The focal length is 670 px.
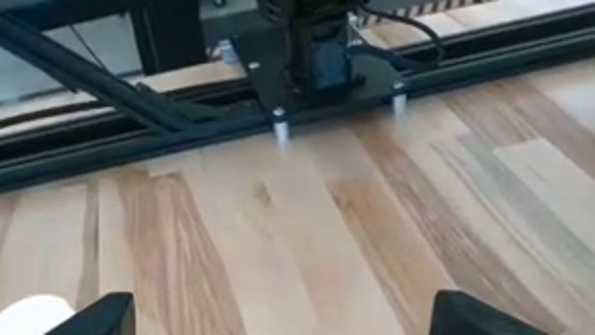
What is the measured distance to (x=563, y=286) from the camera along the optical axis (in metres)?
0.40

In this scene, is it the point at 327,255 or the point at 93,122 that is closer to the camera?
the point at 327,255

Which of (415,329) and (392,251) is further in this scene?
(392,251)

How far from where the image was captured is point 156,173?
560mm

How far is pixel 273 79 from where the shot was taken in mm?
627

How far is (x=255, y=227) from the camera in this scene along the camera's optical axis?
0.48 meters

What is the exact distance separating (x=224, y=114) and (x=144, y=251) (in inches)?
6.74

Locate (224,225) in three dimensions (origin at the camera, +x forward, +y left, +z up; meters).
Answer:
(0.488, 0.055, -0.043)

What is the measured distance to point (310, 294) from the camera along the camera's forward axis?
0.42 meters

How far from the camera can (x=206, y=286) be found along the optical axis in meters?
0.43

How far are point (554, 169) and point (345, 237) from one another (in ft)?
0.54

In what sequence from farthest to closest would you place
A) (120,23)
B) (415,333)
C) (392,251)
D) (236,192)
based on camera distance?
(120,23) → (236,192) → (392,251) → (415,333)

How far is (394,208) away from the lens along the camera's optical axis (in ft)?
1.59

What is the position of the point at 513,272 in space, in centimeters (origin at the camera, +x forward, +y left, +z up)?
(41.8, -13.0, -6.4)

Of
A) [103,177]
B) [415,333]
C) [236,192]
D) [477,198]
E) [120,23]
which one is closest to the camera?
[415,333]

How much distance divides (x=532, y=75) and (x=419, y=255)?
27.5 centimetres

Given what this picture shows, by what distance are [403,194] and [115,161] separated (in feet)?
0.82

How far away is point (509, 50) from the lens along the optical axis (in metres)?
0.65

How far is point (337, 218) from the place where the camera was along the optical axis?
0.48 m

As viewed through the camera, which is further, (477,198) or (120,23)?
(120,23)

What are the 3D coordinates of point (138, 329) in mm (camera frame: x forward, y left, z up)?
(403, 100, -102)

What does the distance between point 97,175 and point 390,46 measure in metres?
0.31

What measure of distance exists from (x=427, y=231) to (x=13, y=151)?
0.38 meters
